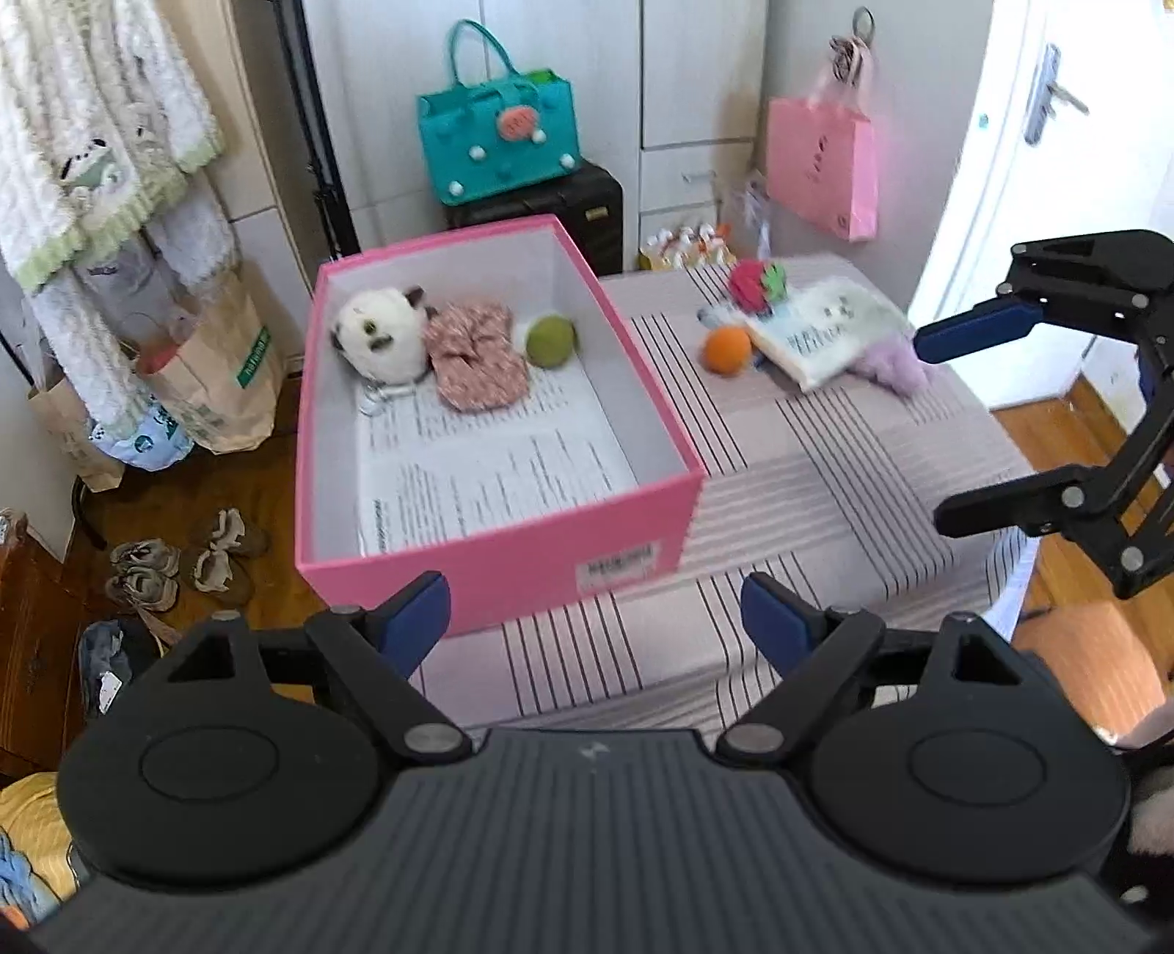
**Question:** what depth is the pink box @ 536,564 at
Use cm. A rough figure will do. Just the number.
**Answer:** 27

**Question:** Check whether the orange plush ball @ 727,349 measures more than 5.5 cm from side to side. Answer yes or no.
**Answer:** no

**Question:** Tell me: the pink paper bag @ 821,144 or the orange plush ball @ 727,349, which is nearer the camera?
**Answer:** orange plush ball

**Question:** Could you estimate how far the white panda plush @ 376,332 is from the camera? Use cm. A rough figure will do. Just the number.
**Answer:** 38

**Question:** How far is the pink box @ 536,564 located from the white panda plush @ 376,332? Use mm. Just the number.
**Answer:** 227

